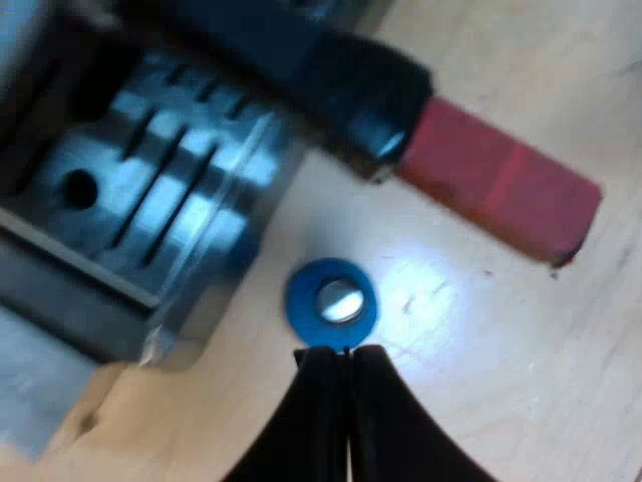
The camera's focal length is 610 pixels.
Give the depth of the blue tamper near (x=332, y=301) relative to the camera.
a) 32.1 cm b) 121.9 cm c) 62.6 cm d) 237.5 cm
a
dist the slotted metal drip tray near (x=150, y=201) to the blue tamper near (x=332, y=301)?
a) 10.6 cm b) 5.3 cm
a
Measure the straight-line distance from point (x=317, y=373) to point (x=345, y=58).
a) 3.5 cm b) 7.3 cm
b
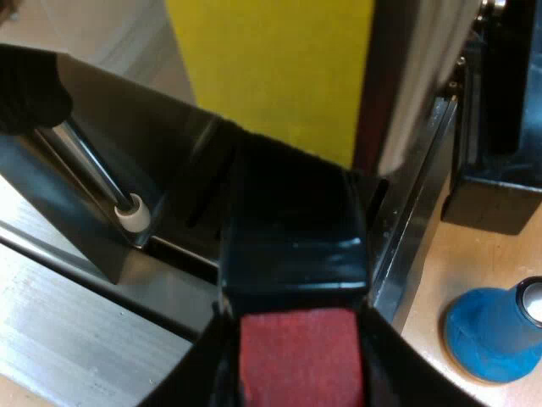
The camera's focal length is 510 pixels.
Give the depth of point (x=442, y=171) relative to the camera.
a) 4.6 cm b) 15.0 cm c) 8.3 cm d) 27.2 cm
d
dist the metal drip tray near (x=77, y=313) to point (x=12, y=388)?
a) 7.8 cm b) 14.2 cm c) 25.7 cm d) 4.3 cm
a
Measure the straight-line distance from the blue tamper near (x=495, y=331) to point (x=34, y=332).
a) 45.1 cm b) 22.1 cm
b
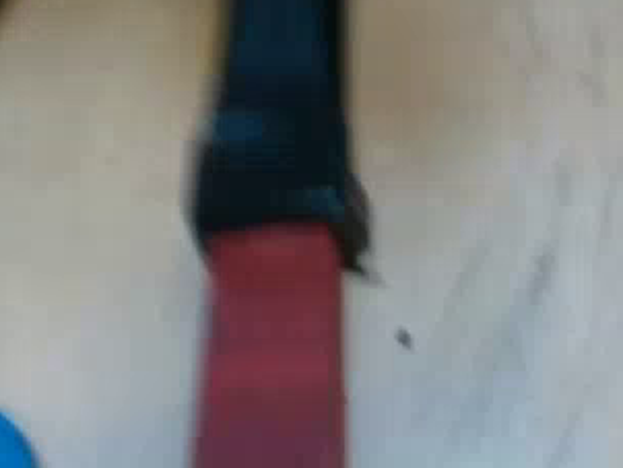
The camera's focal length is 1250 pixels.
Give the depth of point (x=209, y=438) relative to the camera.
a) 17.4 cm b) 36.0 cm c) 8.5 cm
a
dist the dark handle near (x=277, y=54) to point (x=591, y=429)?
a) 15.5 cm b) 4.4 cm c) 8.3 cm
a
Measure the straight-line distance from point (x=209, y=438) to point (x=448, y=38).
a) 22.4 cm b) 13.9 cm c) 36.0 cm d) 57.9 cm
a
